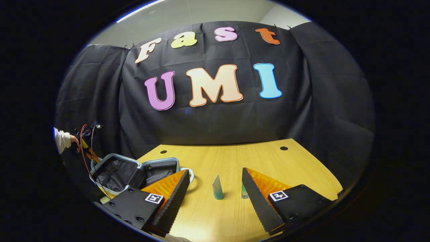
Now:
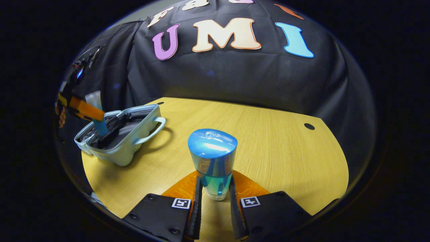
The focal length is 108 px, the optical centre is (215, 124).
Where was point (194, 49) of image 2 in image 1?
[191, 103]
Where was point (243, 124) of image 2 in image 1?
[241, 161]
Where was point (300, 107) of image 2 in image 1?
[275, 136]
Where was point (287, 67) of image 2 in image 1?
[262, 110]
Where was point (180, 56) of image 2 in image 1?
[177, 108]
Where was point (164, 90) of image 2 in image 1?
[161, 138]
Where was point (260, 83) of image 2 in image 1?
[244, 127]
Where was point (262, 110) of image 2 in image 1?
[249, 146]
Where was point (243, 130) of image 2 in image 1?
[244, 164]
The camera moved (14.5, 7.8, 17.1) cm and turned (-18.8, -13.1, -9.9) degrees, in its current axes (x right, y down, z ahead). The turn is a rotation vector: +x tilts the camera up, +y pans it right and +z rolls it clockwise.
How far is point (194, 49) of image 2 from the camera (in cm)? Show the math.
Match in image 1: (191, 103)
Lens distortion: too large to triangulate
Depth by eye ≈ 45.6 cm
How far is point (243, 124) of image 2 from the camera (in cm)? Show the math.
Match in image 1: (241, 161)
Lens distortion: too large to triangulate
Depth by eye ≈ 37.8 cm
